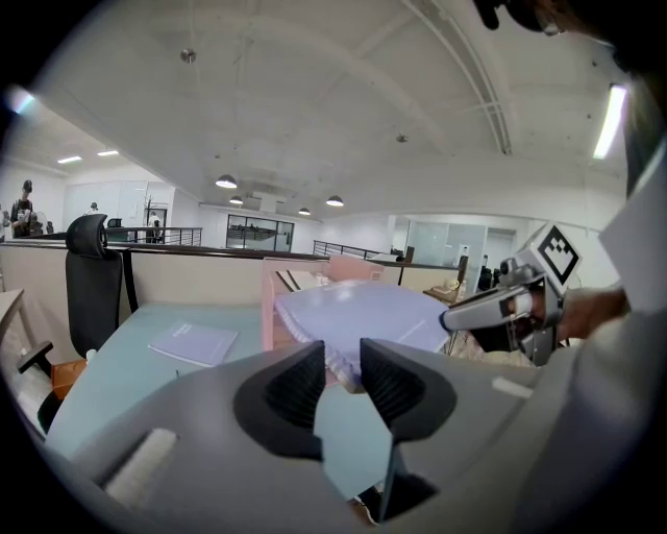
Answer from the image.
How far back from the lens is the spot at [375, 144] in meters? 2.97 m from the camera.
Range to the spot at [307, 368] in meters? Estimated at 0.08 m.
Please tell me whether the spot at [298, 132] or the spot at [241, 305] is farther from the camera. Looks like the spot at [298, 132].
Which one is closer up, the spot at [236, 257] or the spot at [420, 201]? Should be the spot at [236, 257].
Compute the depth of the spot at [303, 142] in camera coordinates. Report lengths in meters. Estimated at 3.10 m.
Let me check the distance from the spot at [303, 142] to the spot at [420, 201]. Report lengths in meters. Straight line: 3.09 m.
